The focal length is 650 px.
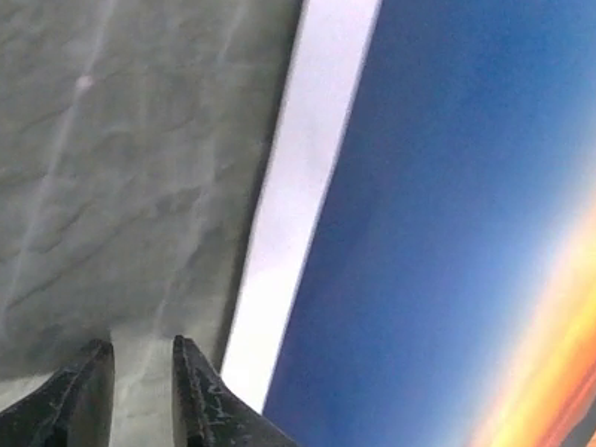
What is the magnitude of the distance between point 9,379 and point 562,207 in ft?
0.52

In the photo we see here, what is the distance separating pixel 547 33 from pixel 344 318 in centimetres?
8.2

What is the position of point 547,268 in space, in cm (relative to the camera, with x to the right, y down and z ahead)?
(7.3, 1.4, 21.2)

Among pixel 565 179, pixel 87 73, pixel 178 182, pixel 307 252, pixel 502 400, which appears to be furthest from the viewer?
pixel 502 400

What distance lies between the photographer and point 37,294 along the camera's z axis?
128mm

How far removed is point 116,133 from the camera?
12.2cm

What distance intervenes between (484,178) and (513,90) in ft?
0.07

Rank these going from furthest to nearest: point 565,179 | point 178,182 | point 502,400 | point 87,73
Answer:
point 502,400 → point 565,179 → point 178,182 → point 87,73

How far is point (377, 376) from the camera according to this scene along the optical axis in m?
0.20

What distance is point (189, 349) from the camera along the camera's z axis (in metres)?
0.13

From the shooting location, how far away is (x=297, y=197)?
0.494ft

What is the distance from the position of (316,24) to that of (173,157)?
0.04m

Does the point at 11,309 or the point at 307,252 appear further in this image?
the point at 307,252

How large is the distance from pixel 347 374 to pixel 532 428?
10.5 cm

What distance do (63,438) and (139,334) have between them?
0.07m

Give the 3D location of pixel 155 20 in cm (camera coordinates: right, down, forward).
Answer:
(-2.6, -3.7, 11.7)

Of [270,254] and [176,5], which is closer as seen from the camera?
[176,5]

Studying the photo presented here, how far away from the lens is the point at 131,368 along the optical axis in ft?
0.50

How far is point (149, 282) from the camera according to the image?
0.466 ft

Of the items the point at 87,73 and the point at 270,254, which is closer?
the point at 87,73

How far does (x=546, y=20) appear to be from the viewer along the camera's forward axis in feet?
0.53

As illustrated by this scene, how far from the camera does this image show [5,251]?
0.12 meters

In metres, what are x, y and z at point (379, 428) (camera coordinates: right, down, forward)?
(0.025, 0.066, 0.210)
